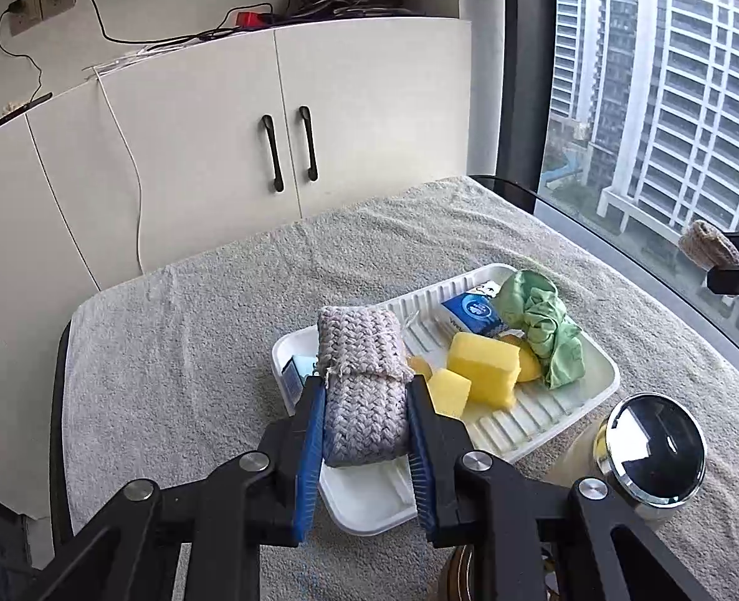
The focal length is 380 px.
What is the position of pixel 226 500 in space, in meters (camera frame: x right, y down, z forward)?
(-0.028, 0.040, 0.065)

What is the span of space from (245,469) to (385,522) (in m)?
0.19

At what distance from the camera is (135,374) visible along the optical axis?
1.173 feet

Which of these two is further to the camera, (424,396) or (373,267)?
(373,267)

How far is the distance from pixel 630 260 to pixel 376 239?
0.38 meters

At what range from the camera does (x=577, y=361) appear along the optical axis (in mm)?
308

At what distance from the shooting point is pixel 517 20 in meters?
0.55

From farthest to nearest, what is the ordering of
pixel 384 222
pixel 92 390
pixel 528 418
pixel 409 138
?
pixel 409 138 > pixel 384 222 > pixel 92 390 > pixel 528 418

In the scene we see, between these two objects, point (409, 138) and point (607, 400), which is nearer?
point (607, 400)

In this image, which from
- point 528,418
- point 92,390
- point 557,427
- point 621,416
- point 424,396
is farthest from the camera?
point 92,390

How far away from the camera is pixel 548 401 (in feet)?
1.03

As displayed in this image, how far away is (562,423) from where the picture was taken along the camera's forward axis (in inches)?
10.54

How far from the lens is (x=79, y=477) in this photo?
10.28 inches

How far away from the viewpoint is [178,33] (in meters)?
0.65

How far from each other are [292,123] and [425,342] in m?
0.41

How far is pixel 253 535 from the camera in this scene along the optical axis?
0.06 metres

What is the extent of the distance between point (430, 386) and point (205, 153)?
0.47 meters

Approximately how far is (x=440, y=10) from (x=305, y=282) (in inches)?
24.06

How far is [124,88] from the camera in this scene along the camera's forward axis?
388mm

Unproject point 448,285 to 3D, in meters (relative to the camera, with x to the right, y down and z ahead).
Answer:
(0.084, -0.016, 0.399)

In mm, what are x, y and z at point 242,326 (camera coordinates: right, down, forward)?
(-139, 30, 407)

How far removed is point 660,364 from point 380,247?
0.38 m

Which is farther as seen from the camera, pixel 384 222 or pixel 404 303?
pixel 384 222
